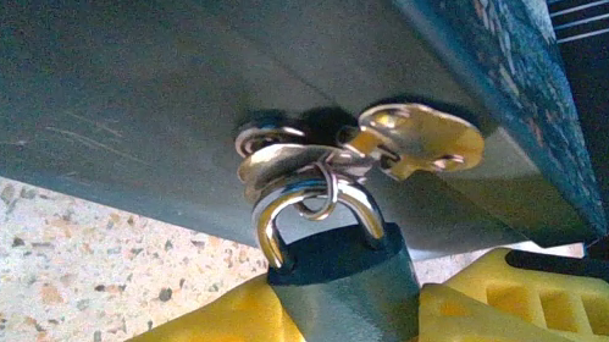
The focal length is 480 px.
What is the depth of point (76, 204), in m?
0.105
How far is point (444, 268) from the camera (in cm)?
25.1
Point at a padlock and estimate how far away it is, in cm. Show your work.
Position in the image: (343, 282)
Endpoints: (270, 284), (403, 240)
Apparent span = sqrt((403 - 270)^2 + (284 - 240)^2) = 140 px
Real span ≈ 2.4 cm
Depth = focal length * real span / apparent span = 480 * 2.4 / 140 = 8.2 cm
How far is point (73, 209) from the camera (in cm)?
10.5
